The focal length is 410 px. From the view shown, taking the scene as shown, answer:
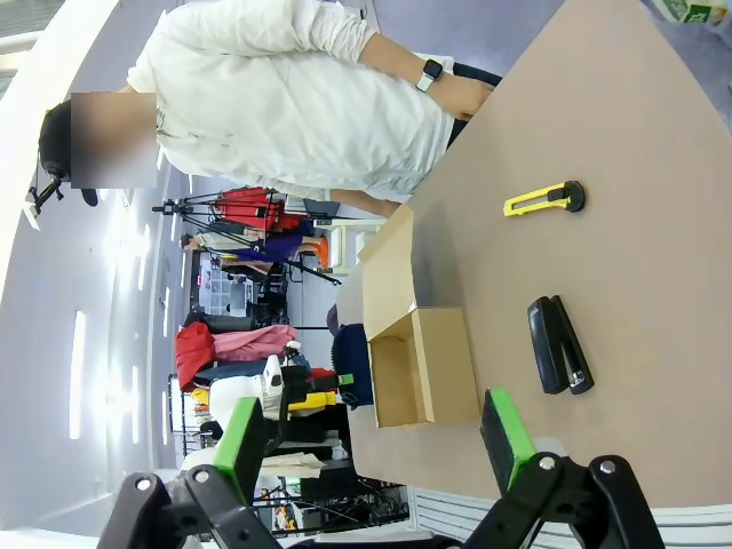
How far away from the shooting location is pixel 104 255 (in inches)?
159.21

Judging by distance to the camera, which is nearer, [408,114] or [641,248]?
[641,248]

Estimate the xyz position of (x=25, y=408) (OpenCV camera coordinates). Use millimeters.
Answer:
(-2358, 878, 2065)

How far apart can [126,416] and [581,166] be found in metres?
5.56

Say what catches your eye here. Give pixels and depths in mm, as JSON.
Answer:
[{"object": "box", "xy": [440, 366], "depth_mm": 616}]

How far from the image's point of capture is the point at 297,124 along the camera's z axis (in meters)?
0.72

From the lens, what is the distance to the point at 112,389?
13.438 ft

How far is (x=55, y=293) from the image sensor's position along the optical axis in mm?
2764

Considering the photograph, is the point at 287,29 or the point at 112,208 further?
the point at 112,208

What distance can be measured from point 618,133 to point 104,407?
481.2 centimetres

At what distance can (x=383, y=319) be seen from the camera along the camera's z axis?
77.8 centimetres

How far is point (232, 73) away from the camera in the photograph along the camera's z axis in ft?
2.12

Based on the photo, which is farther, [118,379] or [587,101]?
[118,379]

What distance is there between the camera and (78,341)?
10.014ft

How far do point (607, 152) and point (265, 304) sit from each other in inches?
239.57

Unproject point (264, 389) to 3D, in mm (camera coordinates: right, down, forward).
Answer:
(-232, 246, 907)

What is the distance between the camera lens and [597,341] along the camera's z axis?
0.41 m

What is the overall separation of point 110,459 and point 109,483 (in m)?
0.29
